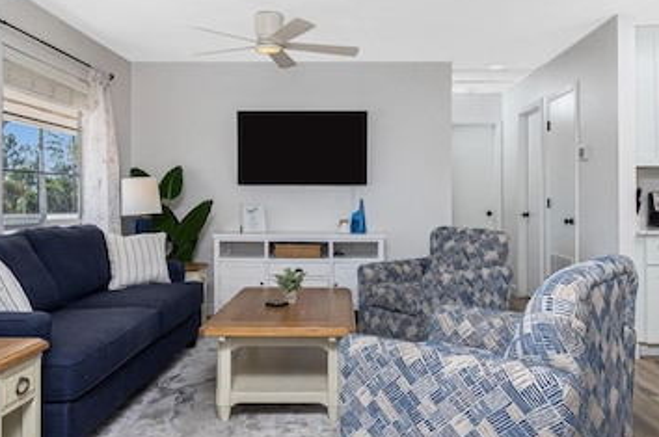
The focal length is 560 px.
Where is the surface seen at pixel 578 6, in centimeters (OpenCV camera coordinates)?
(170, -145, 378)

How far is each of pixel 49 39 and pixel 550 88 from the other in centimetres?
433

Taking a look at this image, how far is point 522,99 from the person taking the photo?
6194 mm

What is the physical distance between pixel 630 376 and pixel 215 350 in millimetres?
2857

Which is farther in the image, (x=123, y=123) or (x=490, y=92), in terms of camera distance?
(x=490, y=92)

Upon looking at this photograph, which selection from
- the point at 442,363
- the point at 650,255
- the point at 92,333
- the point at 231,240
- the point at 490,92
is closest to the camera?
the point at 442,363

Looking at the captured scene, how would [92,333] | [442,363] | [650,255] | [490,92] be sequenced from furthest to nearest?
[490,92]
[650,255]
[92,333]
[442,363]

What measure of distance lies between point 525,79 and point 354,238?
2.74 m

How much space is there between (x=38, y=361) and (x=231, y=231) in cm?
333

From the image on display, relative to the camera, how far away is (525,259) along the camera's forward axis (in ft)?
20.7

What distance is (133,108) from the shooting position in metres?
5.50

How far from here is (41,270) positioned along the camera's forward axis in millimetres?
3232

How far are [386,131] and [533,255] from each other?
2.14 meters

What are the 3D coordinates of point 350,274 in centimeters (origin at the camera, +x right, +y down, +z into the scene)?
(20, 50, 506)

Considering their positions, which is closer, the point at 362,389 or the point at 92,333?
the point at 362,389

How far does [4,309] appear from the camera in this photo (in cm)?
255

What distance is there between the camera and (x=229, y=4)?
3731mm

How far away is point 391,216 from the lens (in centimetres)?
540

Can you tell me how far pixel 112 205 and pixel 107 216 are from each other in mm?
150

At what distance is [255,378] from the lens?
308 cm

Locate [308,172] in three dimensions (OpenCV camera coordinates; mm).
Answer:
(-198, -447, 5313)

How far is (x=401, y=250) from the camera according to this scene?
17.7 ft

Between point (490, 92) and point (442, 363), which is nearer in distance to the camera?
point (442, 363)
